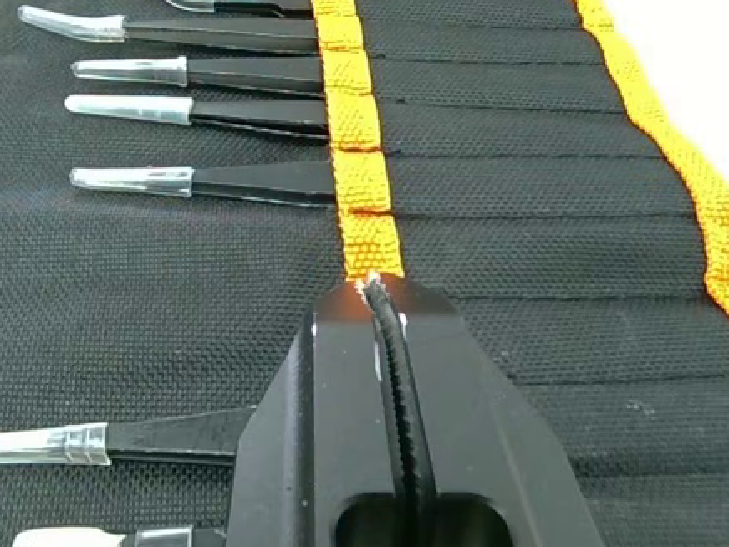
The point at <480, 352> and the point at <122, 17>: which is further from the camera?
point at <122, 17>
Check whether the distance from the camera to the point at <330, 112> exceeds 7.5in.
No
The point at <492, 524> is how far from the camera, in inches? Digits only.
2.3
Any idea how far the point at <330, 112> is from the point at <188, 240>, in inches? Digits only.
1.6
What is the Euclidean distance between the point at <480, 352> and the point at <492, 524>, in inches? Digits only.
0.9
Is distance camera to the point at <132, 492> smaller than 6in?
Yes
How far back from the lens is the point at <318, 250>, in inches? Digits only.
4.6
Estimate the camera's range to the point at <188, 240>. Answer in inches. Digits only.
4.5
